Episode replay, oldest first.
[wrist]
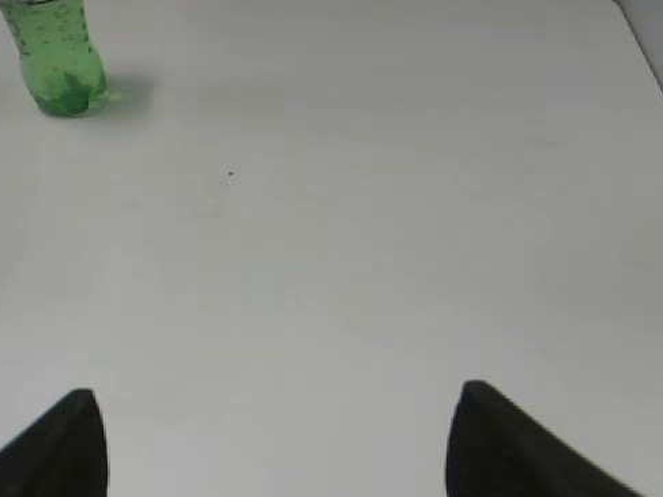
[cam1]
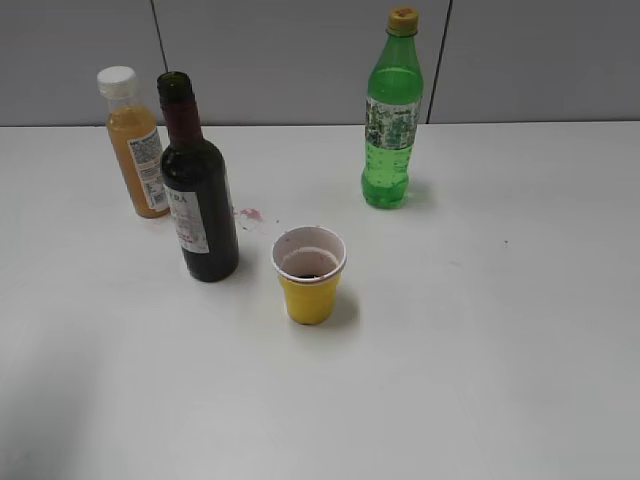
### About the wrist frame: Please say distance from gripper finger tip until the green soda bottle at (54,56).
43.6 centimeters

